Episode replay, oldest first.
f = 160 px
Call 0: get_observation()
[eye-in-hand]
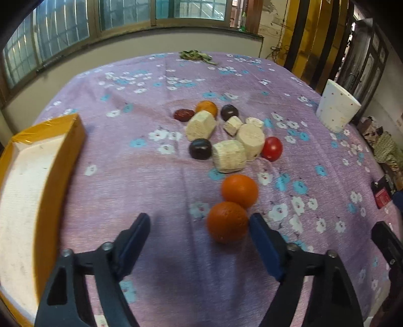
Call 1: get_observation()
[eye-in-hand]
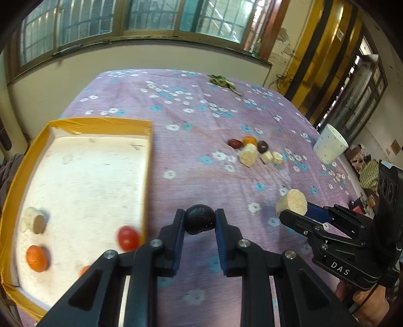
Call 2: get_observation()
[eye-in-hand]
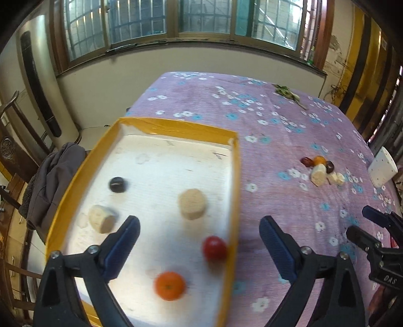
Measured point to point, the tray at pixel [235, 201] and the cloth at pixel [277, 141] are 20cm apart.
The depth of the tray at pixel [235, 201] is 18cm.
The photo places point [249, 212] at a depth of 21cm.
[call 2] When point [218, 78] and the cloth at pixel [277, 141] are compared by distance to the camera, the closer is the cloth at pixel [277, 141].
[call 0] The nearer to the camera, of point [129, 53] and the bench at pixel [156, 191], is the bench at pixel [156, 191].
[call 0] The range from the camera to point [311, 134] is 23cm.
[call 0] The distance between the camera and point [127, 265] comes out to 7cm.
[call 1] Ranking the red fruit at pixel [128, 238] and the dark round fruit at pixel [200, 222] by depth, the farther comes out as the red fruit.
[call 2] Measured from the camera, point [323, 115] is 43cm away.
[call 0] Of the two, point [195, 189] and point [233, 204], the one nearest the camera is point [233, 204].
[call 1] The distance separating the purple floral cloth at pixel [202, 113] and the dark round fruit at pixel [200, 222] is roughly 31cm.
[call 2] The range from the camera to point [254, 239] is 18cm.
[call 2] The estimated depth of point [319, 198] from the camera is 22cm.
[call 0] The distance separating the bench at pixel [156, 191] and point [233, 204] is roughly 8cm.
